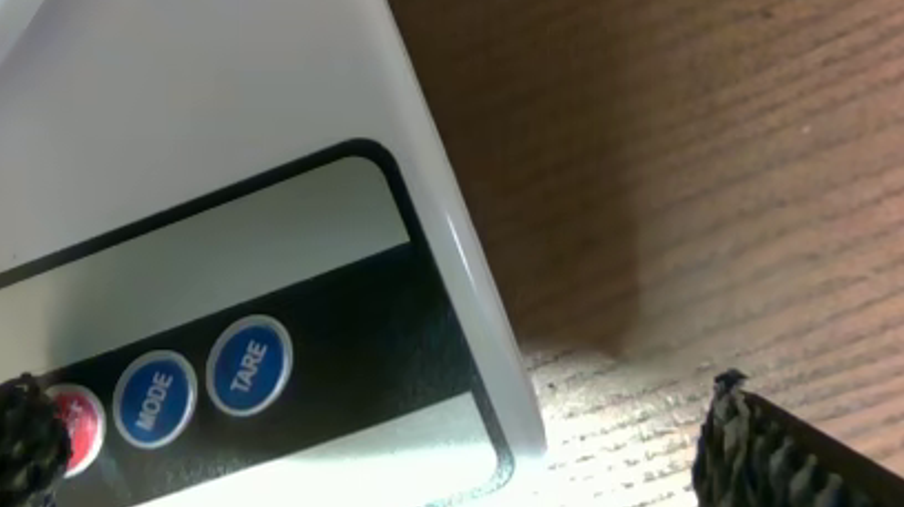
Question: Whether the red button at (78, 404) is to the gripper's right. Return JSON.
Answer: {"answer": false}

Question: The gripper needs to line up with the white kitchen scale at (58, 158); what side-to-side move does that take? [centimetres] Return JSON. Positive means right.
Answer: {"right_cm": -4.1}

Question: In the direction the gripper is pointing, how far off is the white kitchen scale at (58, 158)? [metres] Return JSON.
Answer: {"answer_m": 0.012}

